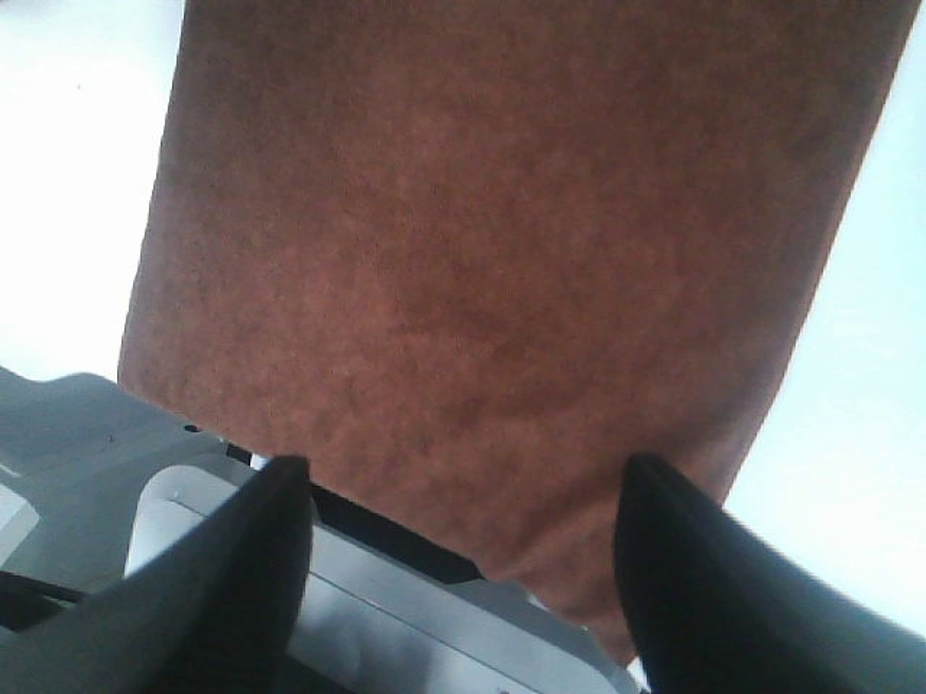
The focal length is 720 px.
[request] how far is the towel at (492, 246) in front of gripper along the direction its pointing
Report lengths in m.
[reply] 0.180
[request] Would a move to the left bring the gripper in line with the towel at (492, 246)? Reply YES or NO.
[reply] NO
